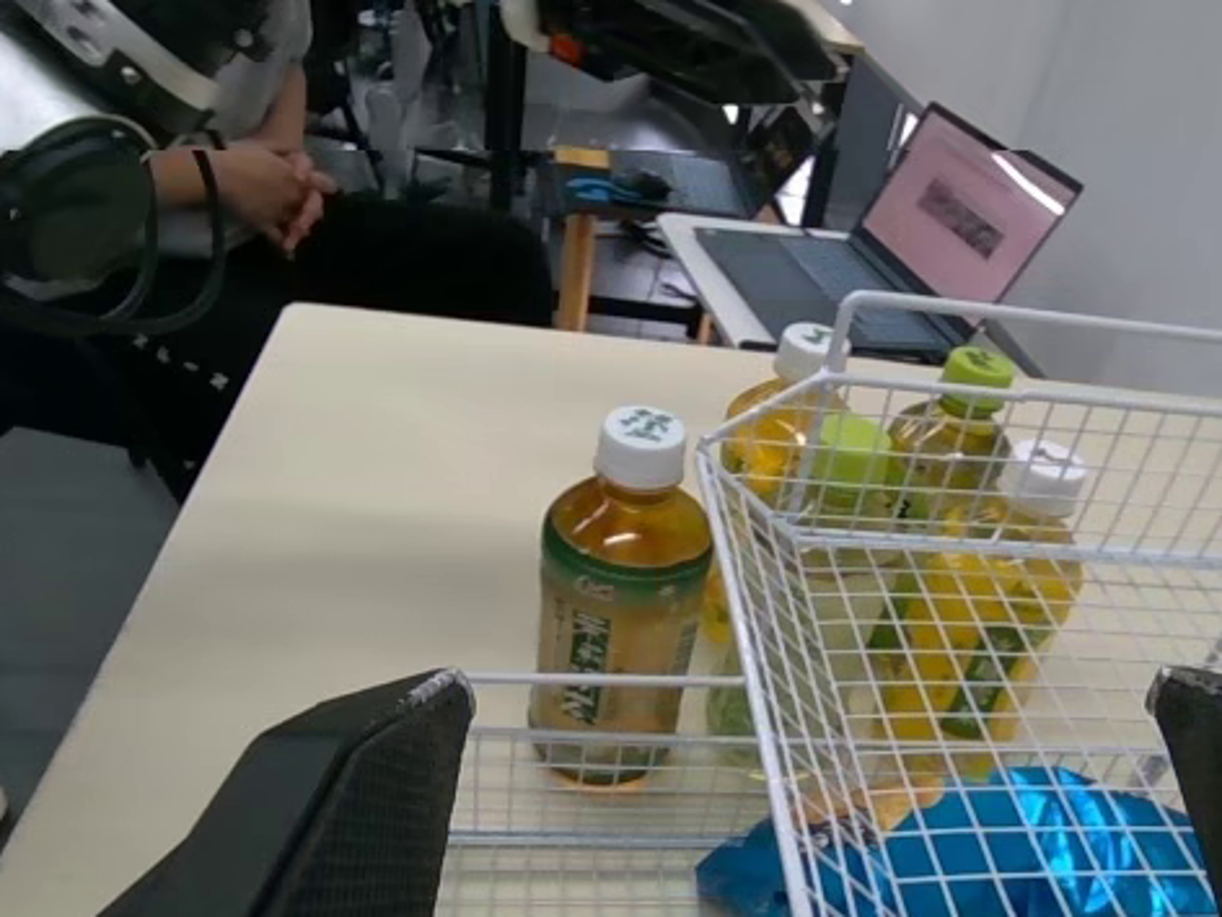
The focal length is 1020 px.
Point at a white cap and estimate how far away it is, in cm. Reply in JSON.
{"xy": [643, 439], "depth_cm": 33.6}
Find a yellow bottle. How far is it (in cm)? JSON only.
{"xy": [977, 625], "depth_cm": 36.4}
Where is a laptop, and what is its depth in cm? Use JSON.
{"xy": [964, 211], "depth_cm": 122.2}
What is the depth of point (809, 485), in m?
0.314
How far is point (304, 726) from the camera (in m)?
0.076
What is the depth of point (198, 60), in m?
0.339
